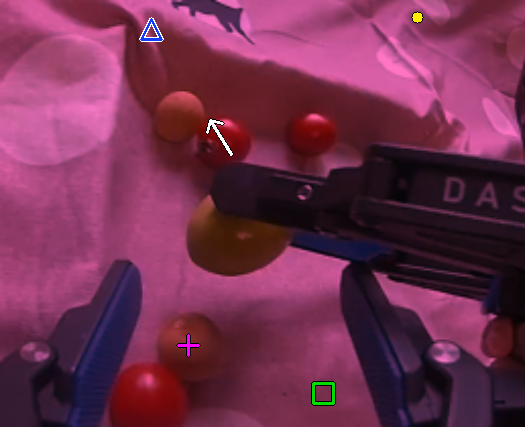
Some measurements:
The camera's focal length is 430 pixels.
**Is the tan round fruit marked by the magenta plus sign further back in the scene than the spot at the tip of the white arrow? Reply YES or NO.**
NO

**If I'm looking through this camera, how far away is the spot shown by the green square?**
approximately 19.1 cm

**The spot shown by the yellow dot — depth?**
approximately 45.2 cm

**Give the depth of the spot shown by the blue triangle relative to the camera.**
approximately 20.5 cm

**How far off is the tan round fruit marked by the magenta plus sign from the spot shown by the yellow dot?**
approximately 46.8 cm

